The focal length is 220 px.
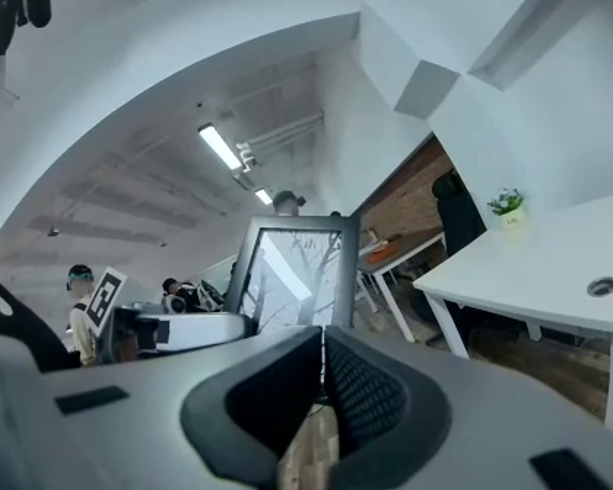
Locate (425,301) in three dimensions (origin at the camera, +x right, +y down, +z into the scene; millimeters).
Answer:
(787, 392, 1343)

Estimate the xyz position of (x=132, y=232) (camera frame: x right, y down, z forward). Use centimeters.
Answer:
(-414.2, -21.0, 457.6)

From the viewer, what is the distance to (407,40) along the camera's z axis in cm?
69.0

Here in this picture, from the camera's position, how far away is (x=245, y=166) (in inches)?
136.17

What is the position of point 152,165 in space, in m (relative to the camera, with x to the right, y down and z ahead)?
(-2.436, -1.183, 2.985)

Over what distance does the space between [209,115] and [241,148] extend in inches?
23.86

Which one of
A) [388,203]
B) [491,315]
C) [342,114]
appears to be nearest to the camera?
[491,315]

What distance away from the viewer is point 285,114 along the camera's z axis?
301.8 centimetres

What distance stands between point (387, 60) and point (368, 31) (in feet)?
0.707

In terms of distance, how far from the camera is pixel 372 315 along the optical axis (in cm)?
281.1

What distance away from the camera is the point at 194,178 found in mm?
3955

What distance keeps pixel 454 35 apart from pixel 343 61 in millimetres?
1334

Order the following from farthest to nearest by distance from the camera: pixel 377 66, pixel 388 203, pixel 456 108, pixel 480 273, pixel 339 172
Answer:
pixel 339 172 → pixel 388 203 → pixel 377 66 → pixel 456 108 → pixel 480 273

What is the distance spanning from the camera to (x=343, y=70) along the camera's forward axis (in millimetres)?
1714

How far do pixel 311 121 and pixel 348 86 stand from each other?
1.200 metres

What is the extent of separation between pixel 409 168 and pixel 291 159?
3.158 meters

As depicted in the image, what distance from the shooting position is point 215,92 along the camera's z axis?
7.060 ft

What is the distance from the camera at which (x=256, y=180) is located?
183.29 inches

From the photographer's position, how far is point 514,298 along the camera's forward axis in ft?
1.259

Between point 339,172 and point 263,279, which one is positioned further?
point 339,172

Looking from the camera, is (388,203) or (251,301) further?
(388,203)

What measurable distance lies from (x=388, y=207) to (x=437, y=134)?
5.656ft
